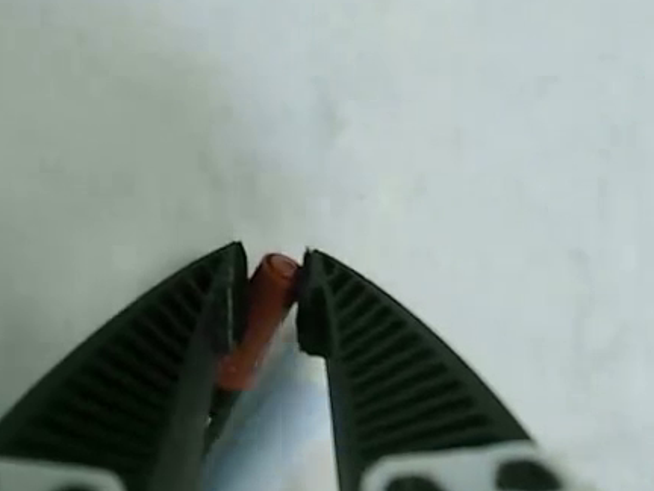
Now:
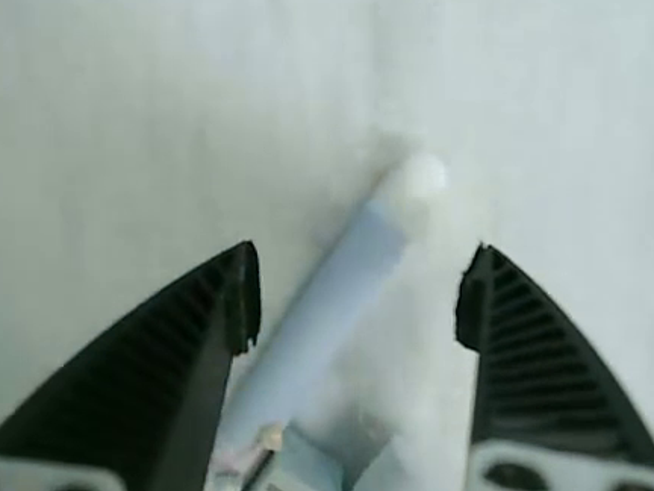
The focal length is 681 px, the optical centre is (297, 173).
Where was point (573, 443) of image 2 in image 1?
on the gripper
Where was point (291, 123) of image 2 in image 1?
hidden
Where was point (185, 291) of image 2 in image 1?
on the gripper
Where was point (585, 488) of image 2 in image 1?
on the gripper
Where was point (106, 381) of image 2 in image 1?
on the gripper
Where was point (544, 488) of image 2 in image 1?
on the gripper
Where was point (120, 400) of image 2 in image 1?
on the gripper
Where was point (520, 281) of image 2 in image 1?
on the gripper
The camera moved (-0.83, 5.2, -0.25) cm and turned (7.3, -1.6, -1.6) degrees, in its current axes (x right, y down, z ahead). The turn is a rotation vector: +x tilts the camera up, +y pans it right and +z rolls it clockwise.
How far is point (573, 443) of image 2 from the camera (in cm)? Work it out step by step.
Same point in image 1: it moves with the camera, so can't triangulate
Depth by eye ≈ 8.7 cm
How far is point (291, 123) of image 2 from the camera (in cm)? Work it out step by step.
Same point in image 1: hidden, so can't triangulate
Depth by eye ≈ 15.8 cm
